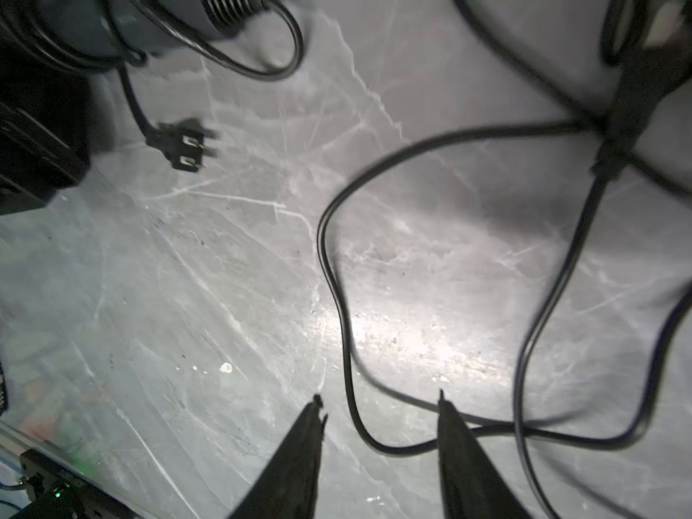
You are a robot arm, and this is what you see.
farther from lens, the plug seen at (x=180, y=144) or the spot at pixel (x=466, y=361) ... the plug seen at (x=180, y=144)
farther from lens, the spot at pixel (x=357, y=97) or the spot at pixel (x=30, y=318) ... the spot at pixel (x=30, y=318)
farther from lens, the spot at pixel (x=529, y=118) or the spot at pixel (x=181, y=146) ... the spot at pixel (x=181, y=146)
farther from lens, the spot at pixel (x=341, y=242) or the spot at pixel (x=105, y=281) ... the spot at pixel (x=105, y=281)
